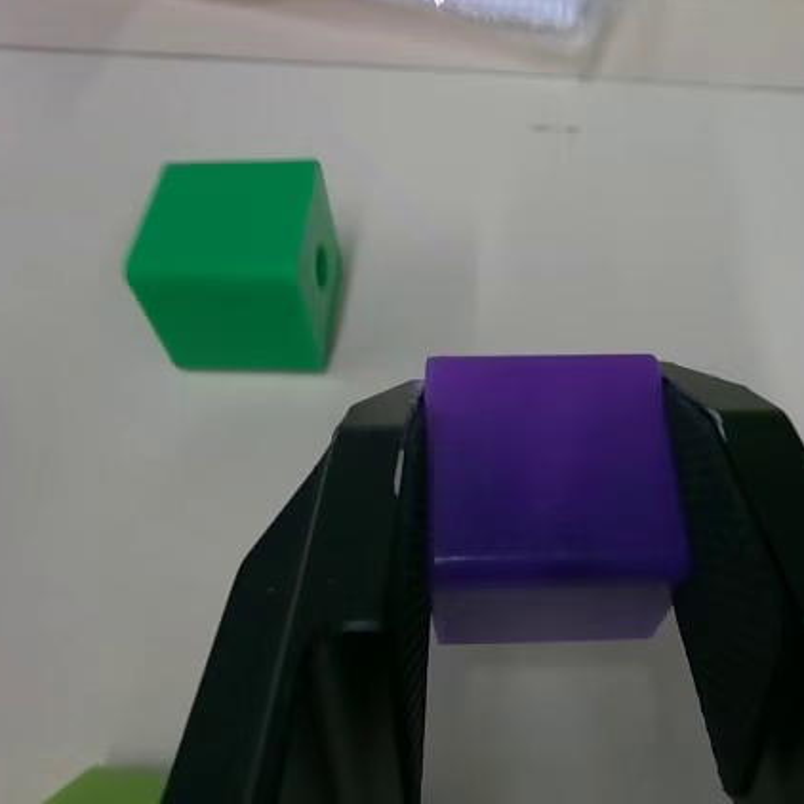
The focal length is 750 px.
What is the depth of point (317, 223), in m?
0.134
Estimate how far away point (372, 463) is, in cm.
7.0
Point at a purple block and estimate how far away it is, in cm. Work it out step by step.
Location: (553, 460)
Endpoints: (429, 502), (681, 493)
Size in the image = √((681 - 429)² + (502 - 493)²) = 252 px
Actual size ≈ 2.7 cm
Distance from the camera = focal length · actual size / size in the image = 750 · 2.7 / 252 = 8.0 cm
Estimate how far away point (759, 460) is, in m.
0.069
